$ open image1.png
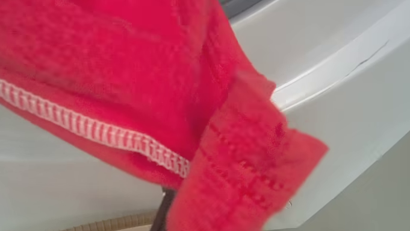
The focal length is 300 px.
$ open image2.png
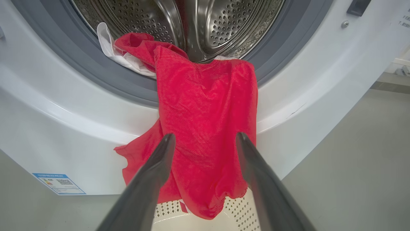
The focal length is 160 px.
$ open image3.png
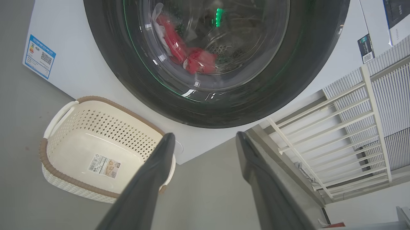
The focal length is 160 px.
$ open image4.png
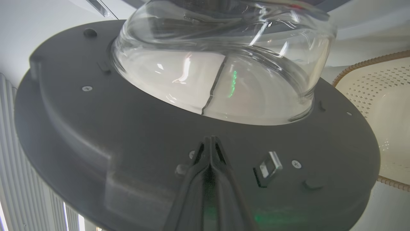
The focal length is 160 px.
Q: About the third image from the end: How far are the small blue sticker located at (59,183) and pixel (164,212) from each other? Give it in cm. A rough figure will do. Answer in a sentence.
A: The straight-line distance between the small blue sticker located at (59,183) and pixel (164,212) is 24 cm.
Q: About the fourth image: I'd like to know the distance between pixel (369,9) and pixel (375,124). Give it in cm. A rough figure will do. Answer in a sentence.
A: The vector from pixel (369,9) to pixel (375,124) has a length of 31 cm.
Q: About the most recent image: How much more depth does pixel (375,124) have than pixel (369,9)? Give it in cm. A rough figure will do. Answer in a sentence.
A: Taking pixel (369,9) as the reference, pixel (375,124) is farther away by 16 cm.
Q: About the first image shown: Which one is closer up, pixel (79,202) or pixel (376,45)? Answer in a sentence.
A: Between pixel (79,202) and pixel (376,45), the lens is nearest to pixel (376,45).
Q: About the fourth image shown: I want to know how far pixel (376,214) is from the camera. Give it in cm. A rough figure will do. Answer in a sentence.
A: The distance from the camera to pixel (376,214) is 39 cm.
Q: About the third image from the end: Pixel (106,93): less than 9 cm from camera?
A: no
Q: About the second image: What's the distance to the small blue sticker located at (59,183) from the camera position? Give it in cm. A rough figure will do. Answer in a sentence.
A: Seen from the camera, the small blue sticker located at (59,183) lies at a depth of 33 cm.
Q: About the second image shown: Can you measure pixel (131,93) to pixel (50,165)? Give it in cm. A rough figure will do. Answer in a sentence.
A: Measured point to point, pixel (131,93) and pixel (50,165) are 22 cm apart.
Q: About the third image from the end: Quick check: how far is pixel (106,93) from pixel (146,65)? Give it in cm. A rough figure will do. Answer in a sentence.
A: The actual distance between pixel (106,93) and pixel (146,65) is close to 7 cm.
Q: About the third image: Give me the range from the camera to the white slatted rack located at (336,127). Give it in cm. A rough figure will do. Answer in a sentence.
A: The distance from the camera to the white slatted rack located at (336,127) is 140 cm.
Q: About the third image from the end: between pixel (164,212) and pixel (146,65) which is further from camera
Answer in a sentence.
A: Depth comparison of pixel (164,212) and pixel (146,65): the farther is pixel (164,212).
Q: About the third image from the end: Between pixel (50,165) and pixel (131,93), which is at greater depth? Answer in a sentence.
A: Given pixel (50,165) and pixel (131,93), the farther one from the lens is pixel (50,165).
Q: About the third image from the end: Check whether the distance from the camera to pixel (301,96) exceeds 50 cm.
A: no
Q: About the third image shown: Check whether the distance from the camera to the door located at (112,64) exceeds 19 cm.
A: yes
